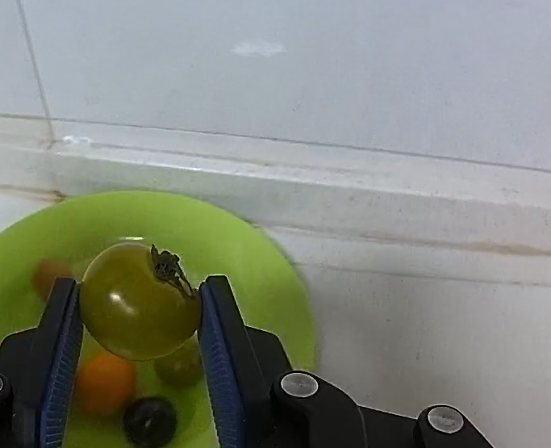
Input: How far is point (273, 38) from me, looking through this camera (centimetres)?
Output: Approximately 26.0 cm.
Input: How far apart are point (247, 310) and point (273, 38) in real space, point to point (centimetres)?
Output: Roughly 15.2 cm.
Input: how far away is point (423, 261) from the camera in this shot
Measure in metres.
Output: Maybe 0.331 m.
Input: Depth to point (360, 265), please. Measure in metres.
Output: Approximately 0.326 m.
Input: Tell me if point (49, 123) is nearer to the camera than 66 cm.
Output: Yes
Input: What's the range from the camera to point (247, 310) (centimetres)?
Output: Somewhere near 28.1 cm.
